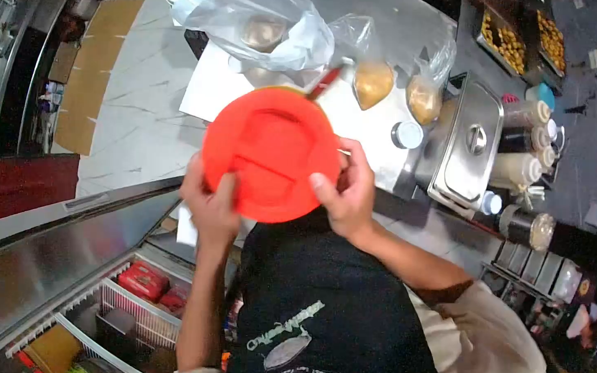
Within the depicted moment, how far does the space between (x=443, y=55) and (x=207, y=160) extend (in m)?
0.60

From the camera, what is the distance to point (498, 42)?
58.7cm

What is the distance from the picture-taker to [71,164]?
129.9 centimetres

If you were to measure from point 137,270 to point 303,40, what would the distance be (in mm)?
1230

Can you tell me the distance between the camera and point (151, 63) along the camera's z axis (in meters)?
1.29

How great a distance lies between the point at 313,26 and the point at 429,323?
52.8 centimetres

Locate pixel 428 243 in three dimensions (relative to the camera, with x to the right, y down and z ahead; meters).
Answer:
(0.934, 0.407, 1.611)

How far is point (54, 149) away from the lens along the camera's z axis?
122.5 centimetres

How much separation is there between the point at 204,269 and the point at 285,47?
430 millimetres

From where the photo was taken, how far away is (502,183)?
0.57 metres

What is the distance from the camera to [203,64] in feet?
2.01

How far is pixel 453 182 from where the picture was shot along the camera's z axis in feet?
1.66

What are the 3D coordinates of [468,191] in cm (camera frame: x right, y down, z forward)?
(41.0, 1.0, 51.0)

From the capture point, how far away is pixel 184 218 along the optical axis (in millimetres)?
372

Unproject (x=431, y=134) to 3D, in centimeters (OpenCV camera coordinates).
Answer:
(36.3, -14.2, 61.2)

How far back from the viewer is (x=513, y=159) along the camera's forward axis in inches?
18.40

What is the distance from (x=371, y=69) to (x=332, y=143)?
37.0 cm
